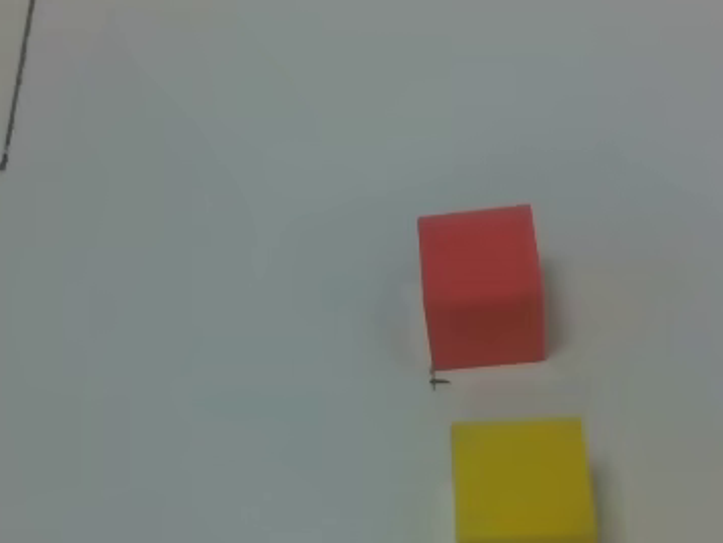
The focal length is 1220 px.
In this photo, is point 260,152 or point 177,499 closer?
point 177,499

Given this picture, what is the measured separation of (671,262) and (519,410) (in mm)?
85

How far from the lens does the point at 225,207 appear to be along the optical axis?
1.667 feet

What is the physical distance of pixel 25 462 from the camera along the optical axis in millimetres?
433

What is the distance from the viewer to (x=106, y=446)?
1.421 feet

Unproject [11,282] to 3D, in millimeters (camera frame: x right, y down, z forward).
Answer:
(-144, 5, 497)

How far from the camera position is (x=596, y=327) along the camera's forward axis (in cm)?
43.7

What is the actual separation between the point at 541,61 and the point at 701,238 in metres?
0.123

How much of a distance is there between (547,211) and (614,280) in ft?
0.144

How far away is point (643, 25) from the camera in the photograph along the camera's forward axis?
0.545 m

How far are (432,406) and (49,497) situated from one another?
138mm

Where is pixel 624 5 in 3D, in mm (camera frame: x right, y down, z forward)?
(116, -117, 556)

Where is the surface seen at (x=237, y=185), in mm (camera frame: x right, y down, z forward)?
(-52, -36, 517)

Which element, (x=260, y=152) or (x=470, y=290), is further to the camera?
(x=260, y=152)

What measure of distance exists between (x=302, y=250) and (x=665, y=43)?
18.2 centimetres

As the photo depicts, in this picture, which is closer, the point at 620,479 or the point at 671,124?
the point at 620,479

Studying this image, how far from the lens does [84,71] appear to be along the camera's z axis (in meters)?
0.587

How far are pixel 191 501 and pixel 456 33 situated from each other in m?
0.260

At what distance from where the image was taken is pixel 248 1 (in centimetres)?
60.4

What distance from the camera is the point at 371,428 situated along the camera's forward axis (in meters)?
0.421

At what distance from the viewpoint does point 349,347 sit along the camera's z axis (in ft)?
1.469
